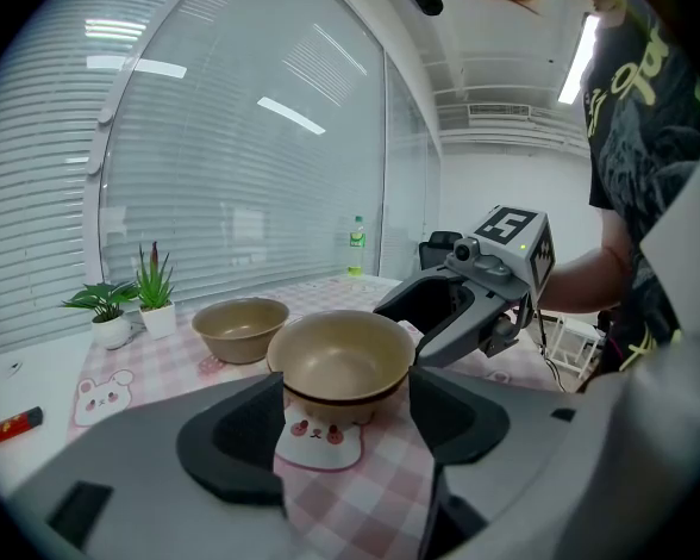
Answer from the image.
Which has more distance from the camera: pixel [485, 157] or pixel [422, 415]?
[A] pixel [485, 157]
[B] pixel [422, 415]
A
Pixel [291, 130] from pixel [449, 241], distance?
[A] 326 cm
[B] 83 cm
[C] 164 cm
C
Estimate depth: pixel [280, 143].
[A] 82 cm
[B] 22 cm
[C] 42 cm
C
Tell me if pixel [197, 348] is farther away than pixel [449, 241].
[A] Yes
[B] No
B
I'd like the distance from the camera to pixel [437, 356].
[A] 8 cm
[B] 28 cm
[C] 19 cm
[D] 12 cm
D
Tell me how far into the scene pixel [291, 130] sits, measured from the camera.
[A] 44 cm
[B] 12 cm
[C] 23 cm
A
